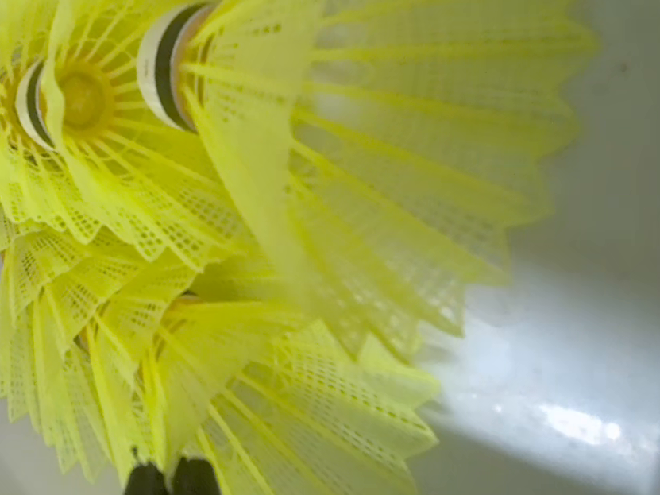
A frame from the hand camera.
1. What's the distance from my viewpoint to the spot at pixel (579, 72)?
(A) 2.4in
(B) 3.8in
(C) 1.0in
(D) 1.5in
(B)
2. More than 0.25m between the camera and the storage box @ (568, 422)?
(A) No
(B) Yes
(A)
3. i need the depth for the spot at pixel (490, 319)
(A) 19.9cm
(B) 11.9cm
(B)
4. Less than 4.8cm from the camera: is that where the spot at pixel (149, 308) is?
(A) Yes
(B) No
(B)
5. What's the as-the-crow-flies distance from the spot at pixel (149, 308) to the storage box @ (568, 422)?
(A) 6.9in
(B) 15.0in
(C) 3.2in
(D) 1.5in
(C)
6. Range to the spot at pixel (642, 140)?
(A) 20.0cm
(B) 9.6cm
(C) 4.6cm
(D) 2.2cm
(B)
